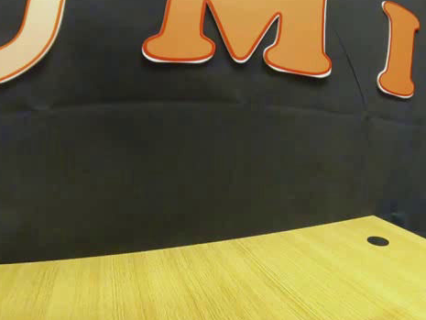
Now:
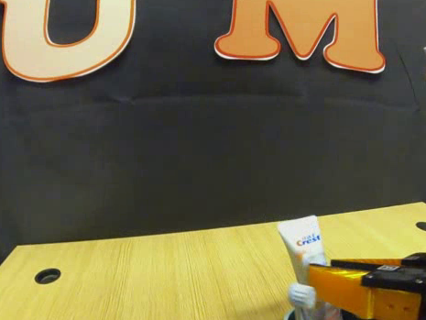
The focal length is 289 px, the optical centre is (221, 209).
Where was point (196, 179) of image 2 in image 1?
[120, 195]
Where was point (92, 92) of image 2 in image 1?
[12, 100]
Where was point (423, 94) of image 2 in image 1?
[373, 101]
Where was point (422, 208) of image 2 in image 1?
[374, 222]
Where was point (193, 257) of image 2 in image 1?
[118, 282]
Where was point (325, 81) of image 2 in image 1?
[264, 86]
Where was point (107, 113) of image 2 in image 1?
[26, 123]
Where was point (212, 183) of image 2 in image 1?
[137, 200]
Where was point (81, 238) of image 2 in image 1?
[4, 261]
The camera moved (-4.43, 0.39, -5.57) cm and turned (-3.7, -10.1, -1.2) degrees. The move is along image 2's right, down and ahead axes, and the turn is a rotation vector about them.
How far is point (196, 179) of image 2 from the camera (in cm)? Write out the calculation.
In image 1: (120, 195)
Lens distortion: too large to triangulate
Estimated depth ≈ 60.9 cm
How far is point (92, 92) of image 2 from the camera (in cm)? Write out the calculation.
In image 1: (12, 100)
Lens distortion: too large to triangulate
Estimated depth ≈ 48.1 cm
